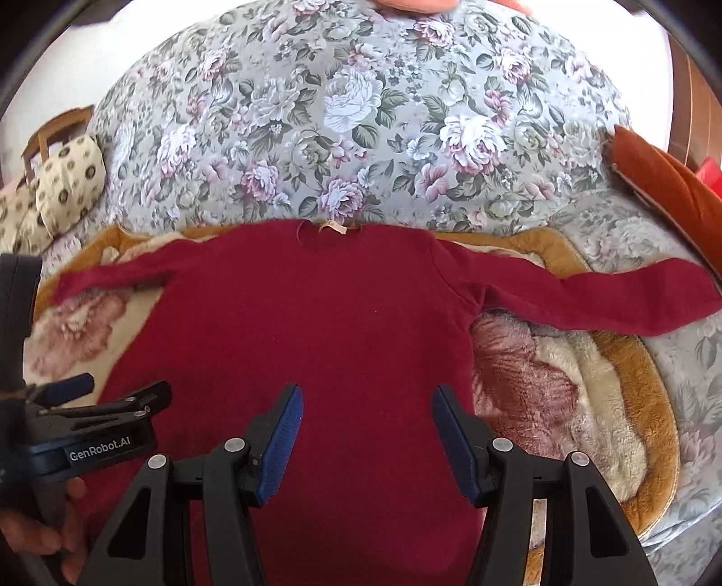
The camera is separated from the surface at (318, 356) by 22.6 cm.
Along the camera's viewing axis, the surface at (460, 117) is 37.0 cm out.
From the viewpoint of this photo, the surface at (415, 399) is 19.6 cm away.
